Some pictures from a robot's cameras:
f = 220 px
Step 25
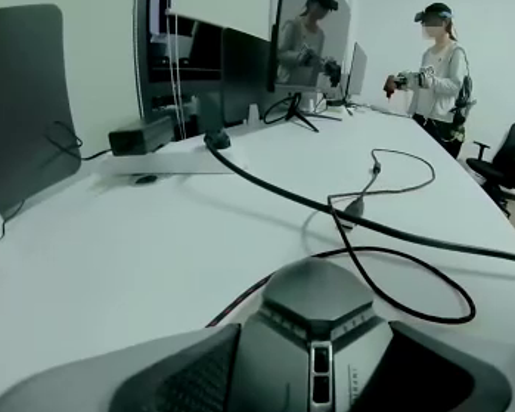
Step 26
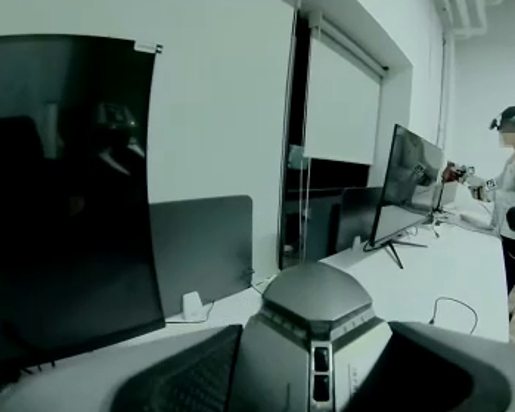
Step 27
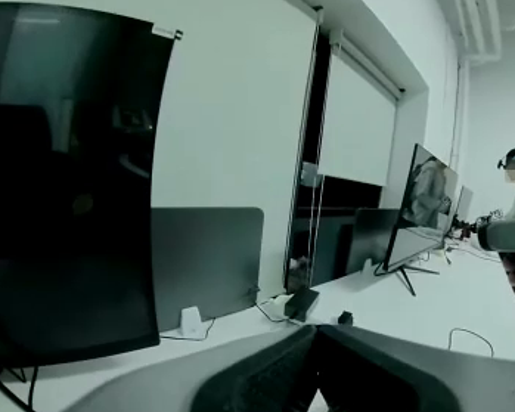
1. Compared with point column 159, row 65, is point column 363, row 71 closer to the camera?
Nope
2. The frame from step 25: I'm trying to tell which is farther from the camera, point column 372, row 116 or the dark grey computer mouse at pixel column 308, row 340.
point column 372, row 116
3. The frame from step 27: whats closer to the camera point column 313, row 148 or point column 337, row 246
point column 313, row 148
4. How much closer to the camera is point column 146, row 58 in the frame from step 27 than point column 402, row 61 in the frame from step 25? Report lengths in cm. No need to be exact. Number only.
155
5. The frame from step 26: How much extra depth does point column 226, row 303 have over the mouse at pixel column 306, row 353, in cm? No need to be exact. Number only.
45
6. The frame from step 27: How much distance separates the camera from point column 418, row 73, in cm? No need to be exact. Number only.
93
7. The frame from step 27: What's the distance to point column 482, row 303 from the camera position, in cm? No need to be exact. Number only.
47
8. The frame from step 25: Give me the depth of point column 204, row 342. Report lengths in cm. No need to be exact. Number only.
9
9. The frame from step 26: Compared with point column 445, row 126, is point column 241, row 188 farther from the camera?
Nope
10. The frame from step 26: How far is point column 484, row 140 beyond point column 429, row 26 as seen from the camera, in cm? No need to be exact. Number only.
25
